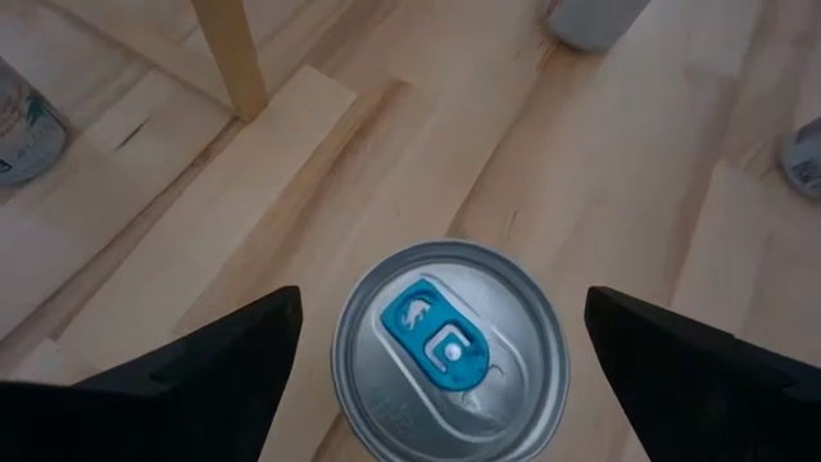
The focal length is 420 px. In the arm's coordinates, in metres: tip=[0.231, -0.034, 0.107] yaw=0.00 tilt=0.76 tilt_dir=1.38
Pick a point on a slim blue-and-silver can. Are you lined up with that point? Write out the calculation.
Slim blue-and-silver can: at (449, 349)
Going straight down, the gripper lands at: (451, 307)
Offset right in the picture ≈ -0.005 m
Offset up in the picture ≈ -0.012 m
Picture right, in the arm's axes = (cos(yaw), sin(yaw)) = (cos(0.00), sin(0.00)) = (1.000, 0.000)
Picture up, in the arm's axes = (-sin(yaw), cos(yaw)) = (0.000, 1.000)
Move = offset right × picture right + offset up × picture up = -0.005 × (1.000, 0.000) + (-0.012) × (0.000, 1.000) = (-0.005, -0.012) m
Target = tip + move = (0.231, -0.034) + (-0.005, -0.012) = (0.226, -0.046) m
Length of the move = √((-0.005)² + (-0.012)²) = 0.013 m
Lined up (within 0.02 m)? 0.013 < 0.02, so yes
